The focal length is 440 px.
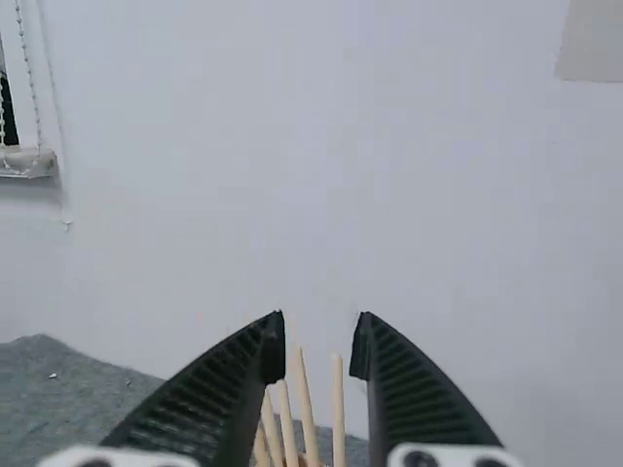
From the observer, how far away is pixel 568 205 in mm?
302

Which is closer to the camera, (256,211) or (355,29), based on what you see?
(355,29)

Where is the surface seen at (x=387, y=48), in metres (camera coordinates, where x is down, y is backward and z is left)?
(-0.126, -0.311, -0.058)

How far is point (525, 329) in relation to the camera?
341 mm

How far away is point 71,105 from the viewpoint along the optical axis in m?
0.441

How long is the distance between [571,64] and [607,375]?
0.225 meters

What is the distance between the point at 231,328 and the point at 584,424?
319 mm

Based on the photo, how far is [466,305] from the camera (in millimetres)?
353

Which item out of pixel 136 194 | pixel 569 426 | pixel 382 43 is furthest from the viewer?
pixel 136 194

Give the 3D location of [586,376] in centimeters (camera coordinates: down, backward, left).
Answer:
(11.2, -33.3, -21.1)

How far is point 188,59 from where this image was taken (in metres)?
0.376

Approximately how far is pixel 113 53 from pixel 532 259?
15.46 inches

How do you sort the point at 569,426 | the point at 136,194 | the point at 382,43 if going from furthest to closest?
the point at 136,194 → the point at 569,426 → the point at 382,43

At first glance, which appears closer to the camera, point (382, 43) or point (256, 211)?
point (382, 43)

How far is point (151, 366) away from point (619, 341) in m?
0.464

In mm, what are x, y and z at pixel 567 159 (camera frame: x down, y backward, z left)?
(-45, -292, -172)

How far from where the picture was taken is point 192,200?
16.72 inches

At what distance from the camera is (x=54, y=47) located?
426 mm

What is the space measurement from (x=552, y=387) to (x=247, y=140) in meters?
0.316

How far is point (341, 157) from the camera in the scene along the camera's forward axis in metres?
0.353

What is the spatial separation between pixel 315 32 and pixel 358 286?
0.208 meters

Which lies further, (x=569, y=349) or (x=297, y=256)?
(x=297, y=256)

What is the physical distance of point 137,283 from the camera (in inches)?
19.23
